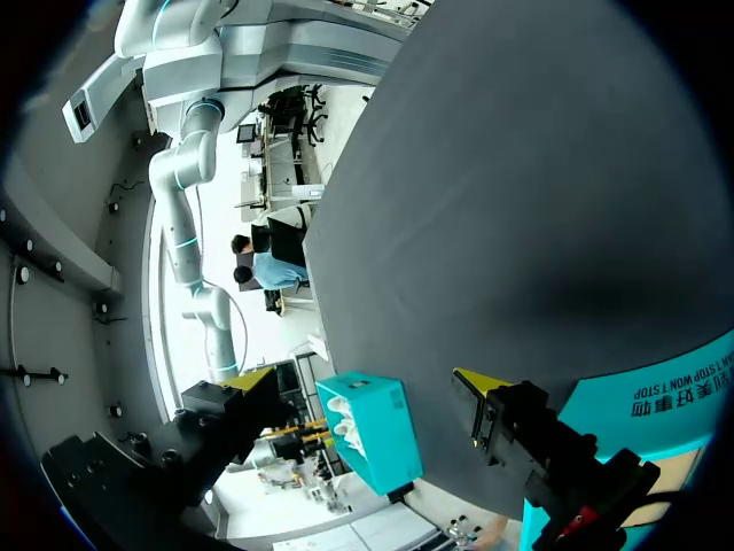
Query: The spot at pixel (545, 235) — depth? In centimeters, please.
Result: Looks like 22 centimeters.
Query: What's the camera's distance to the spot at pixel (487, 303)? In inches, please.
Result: It's 12 inches away.
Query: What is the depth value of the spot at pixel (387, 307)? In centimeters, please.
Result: Close to 56 centimeters.
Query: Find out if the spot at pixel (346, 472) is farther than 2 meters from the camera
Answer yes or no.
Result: Yes
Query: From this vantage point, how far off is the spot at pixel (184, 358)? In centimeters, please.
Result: It's roughly 248 centimeters from the lens.
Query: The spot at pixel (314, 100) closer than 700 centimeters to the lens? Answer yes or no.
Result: Yes
